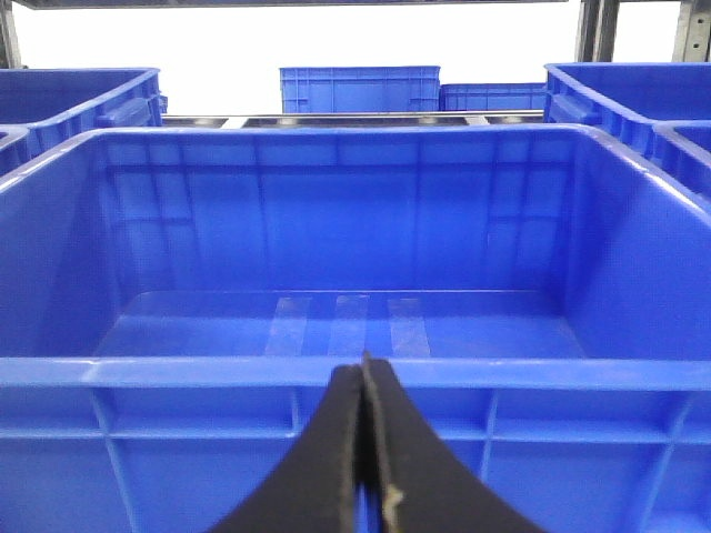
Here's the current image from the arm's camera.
wrist camera: gripper needs up or down to point at the empty blue box near (356, 372)? Answer in a sentence. Answer: In the camera picture, the vertical way to aim at the empty blue box near (356, 372) is up.
